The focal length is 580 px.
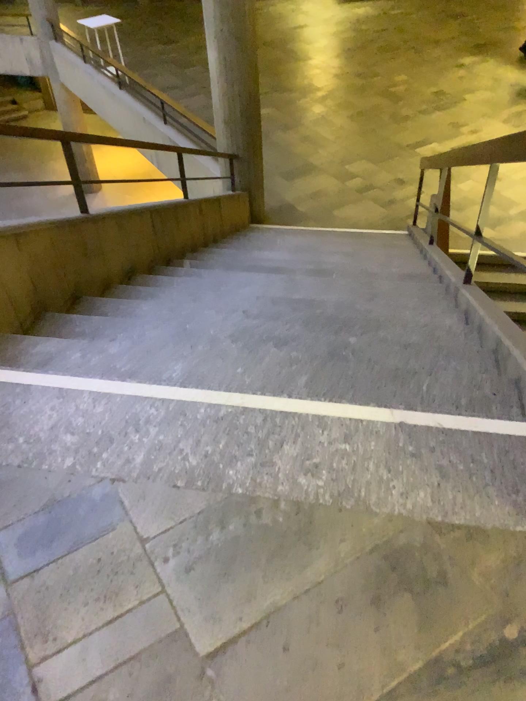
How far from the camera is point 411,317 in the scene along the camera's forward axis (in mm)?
2818

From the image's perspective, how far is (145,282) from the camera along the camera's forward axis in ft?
11.4

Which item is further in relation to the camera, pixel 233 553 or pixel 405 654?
pixel 233 553

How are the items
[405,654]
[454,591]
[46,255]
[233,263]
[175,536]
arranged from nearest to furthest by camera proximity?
[405,654]
[454,591]
[175,536]
[46,255]
[233,263]

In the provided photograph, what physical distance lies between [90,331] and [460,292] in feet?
6.32

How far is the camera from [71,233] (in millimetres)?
2816

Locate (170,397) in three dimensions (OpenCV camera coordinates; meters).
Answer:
(-0.27, 0.16, 1.73)

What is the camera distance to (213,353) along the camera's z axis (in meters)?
2.24

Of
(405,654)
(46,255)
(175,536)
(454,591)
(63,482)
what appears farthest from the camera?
(46,255)

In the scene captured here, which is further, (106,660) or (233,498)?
(233,498)

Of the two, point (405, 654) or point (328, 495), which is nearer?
point (405, 654)

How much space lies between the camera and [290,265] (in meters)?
4.10

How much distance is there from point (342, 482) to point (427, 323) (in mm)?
1477

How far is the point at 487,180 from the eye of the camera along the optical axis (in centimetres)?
292

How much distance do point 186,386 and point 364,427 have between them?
2.06 ft

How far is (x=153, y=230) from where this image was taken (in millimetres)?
3965

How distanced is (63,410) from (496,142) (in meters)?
2.42

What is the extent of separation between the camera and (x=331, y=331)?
8.18ft

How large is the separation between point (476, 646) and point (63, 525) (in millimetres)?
973

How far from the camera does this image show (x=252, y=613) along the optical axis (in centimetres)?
125

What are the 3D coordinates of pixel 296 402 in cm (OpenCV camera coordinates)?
(10, 18, 173)

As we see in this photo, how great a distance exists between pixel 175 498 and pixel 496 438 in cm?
88

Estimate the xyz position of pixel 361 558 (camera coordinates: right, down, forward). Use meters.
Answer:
(0.23, 0.50, 1.34)
